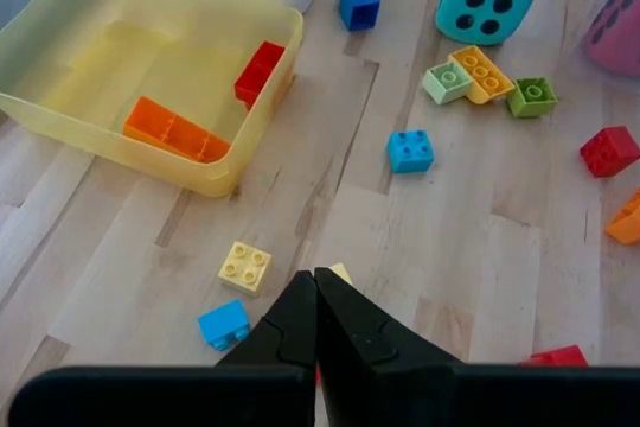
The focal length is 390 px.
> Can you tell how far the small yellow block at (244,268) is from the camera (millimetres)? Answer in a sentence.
Seen from the camera, the small yellow block at (244,268) lies at a depth of 294 millimetres.
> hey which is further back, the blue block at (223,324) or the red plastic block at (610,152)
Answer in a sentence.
Measured from the camera, the farther of the blue block at (223,324) and the red plastic block at (610,152) is the red plastic block.
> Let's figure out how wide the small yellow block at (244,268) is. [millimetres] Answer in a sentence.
Width-wise, the small yellow block at (244,268) comes in at 32 millimetres.
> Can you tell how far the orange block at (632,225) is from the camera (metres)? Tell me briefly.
The depth of the orange block at (632,225) is 0.303 metres.
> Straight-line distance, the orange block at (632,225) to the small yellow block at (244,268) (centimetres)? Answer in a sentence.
The orange block at (632,225) and the small yellow block at (244,268) are 31.0 centimetres apart.
